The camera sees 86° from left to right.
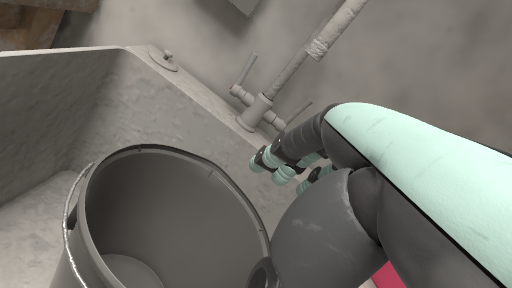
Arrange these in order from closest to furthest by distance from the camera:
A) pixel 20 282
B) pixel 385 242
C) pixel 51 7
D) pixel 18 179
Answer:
pixel 385 242 < pixel 20 282 < pixel 18 179 < pixel 51 7

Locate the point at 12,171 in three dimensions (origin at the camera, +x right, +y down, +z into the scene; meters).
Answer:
(-0.393, 0.044, 0.447)

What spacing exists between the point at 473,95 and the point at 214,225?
1.983 feet

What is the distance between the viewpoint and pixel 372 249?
0.231 ft

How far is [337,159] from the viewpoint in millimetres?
98

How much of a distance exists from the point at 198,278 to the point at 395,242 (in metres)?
0.52

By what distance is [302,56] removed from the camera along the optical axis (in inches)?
21.47

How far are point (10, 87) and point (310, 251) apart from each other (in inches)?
16.63

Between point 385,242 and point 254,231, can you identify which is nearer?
point 385,242

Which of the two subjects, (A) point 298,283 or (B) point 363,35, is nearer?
(A) point 298,283

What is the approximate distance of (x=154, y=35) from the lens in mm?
631

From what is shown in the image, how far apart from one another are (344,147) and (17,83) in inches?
16.53

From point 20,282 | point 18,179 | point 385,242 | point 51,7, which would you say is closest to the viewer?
point 385,242

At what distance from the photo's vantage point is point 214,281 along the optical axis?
0.48 m

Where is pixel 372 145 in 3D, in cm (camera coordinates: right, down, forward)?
(3.3, 0.0, 7.9)

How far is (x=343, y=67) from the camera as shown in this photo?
605 millimetres

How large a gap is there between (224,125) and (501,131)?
60.8 cm

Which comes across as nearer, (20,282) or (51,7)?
(20,282)

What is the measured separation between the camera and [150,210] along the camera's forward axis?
0.52 metres

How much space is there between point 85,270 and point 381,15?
641 millimetres

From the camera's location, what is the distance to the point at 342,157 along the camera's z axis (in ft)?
0.30

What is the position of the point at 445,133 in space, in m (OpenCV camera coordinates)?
(0.049, -0.003, 0.072)

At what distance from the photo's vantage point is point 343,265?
7.3cm
